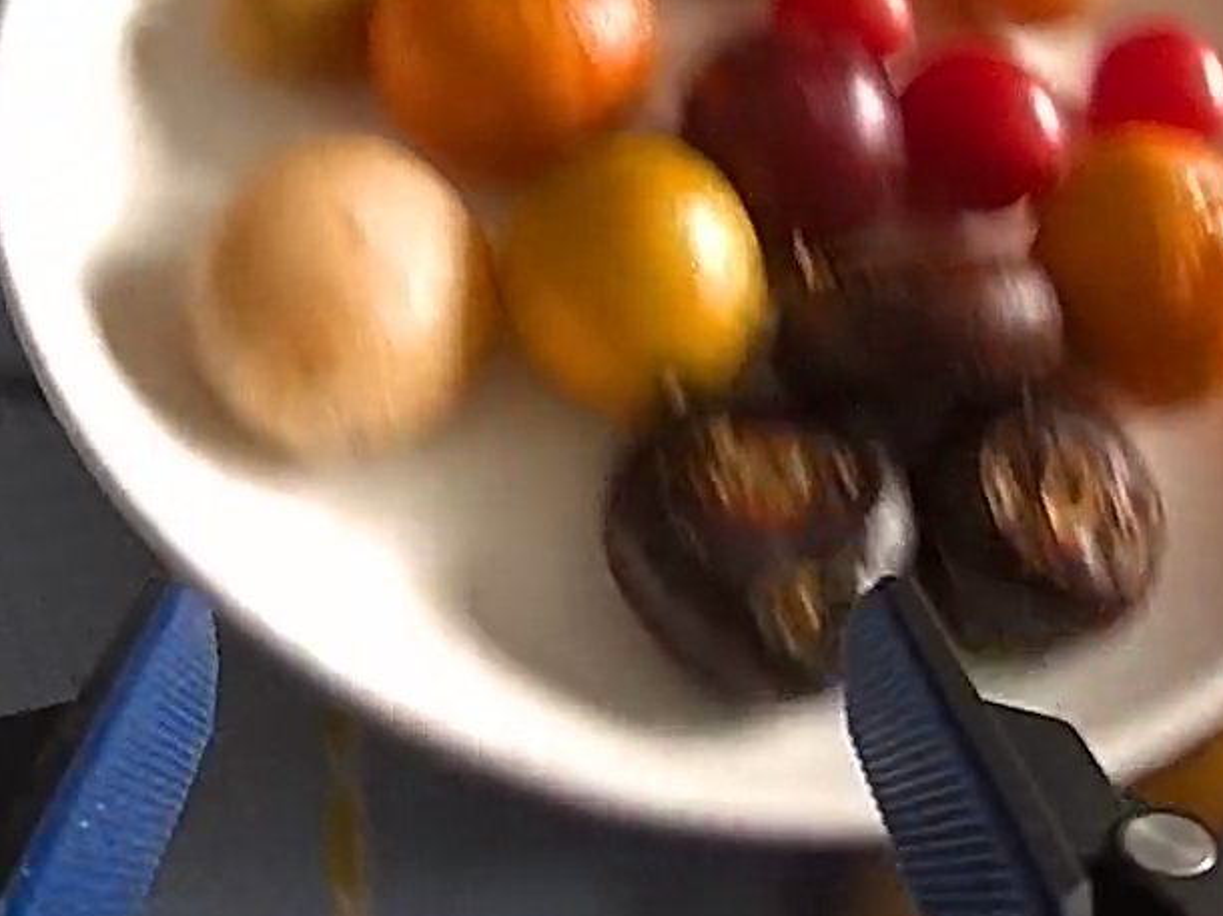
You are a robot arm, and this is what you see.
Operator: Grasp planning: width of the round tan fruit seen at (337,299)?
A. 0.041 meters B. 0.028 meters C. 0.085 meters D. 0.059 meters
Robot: A
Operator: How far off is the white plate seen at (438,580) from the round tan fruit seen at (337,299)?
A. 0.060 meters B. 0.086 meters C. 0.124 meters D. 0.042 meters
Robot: D
